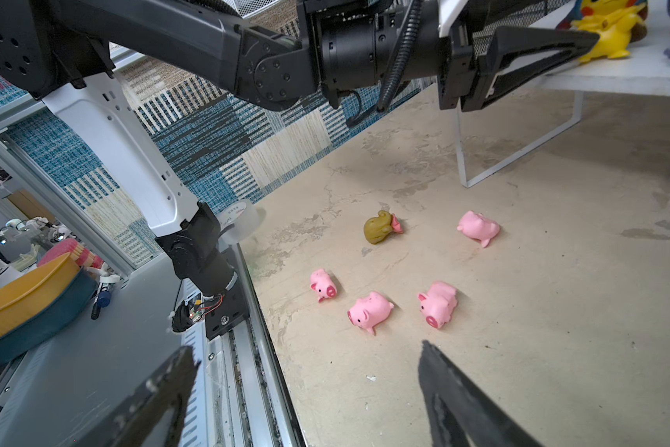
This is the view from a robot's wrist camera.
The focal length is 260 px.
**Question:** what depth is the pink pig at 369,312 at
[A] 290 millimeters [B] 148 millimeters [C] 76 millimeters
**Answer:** A

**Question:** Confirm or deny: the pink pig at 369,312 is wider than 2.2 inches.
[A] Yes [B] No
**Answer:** B

